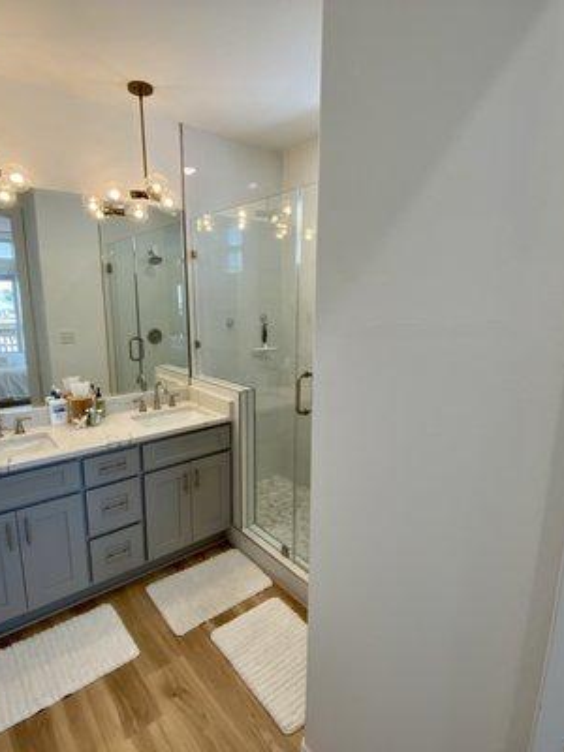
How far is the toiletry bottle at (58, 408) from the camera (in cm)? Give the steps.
Edge pixels: (55, 388), (58, 425)
Actual size ~ 20.8 cm
Apparent size = sqrt((58 - 55)**2 + (425 - 388)**2) = 37 px
Focal length ~ 420 px
Distance from the camera = focal length * actual size / apparent size = 420 * 20.8 / 37 = 236.1 cm
